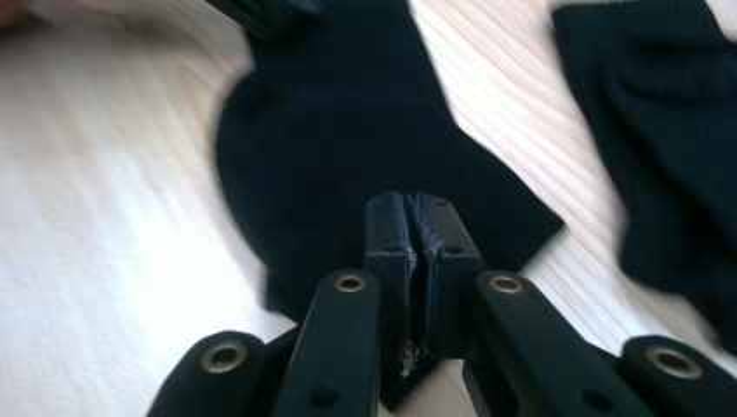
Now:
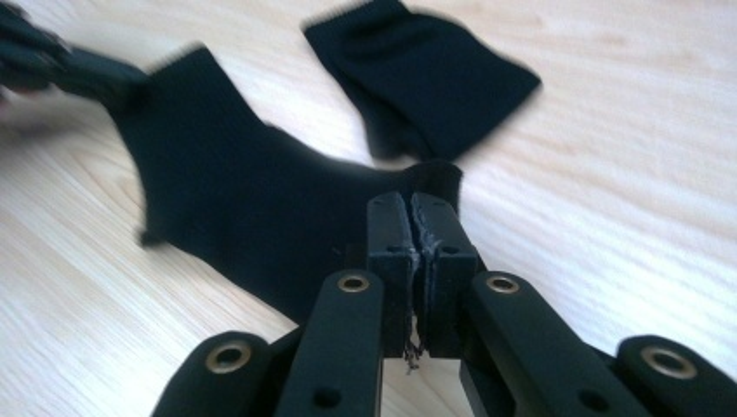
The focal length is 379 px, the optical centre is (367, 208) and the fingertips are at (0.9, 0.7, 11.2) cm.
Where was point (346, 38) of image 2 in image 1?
[626, 53]
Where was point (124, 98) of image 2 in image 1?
[278, 26]
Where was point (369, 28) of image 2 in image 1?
[661, 47]
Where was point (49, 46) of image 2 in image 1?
out of view
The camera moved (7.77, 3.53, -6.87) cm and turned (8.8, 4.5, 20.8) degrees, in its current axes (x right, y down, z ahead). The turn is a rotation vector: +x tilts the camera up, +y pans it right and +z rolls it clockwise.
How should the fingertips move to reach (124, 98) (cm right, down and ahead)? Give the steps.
In image 1: (278, 26)
Lens distortion: small
Corrected for the turn = (278, 26) rotated by (-8.8, -4.5, -20.8) degrees = (204, 135)
Disparity in x = 204 − 124 = 80 px
Pixels from centre = 204 − 367 = -163 px
Depth = (focal length × move right − pixels from centre × move ahead) / disparity = (379 × 7.77 − (-163) × (-6.87)) / 80 = (2944.83 − 1119.81) / 80 = 1825.02 / 80 = 22.8 cm
Right of the camera ≈ -14.8 cm
Down from the camera ≈ -6.7 cm
From the fingertips = (right, down, depth) − fingertips = (-14.8, -6.7, 22.8) − (0.9, 0.7, 11.2) = (-15.7, -7.4, 11.6) cm
Between the fingers? no
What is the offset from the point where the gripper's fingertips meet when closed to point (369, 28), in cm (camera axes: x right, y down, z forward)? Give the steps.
In image 1: (661, 47)
Lens distortion: small
Corrected for the turn = (661, 47) rotated by (-8.8, -4.5, -20.8) degrees = (543, 40)
Disparity in x = 543 − 369 = 174 px
Pixels from centre = 543 − 367 = 176 px
Depth = (focal length × move right − pixels from centre × move ahead) / disparity = (379 × 7.77 − 176 × (-6.87)) / 174 = (2944.83 − (-1209.12)) / 174 = 4153.95 / 174 = 23.9 cm
Right of the camera = (x − centre x) × depth / focal length = (369 − 367) × 23.9 / 379 = 0.1 cm
Down from the camera = (y − centre y) × depth / focal length = (28 − 208) × 23.9 / 379 = -11.4 cm
From the fingertips = (right, down, depth) − fingertips = (0.1, -11.4, 23.9) − (0.9, 0.7, 11.2) = (-0.8, -12.1, 12.7) cm
Between the fingers? no
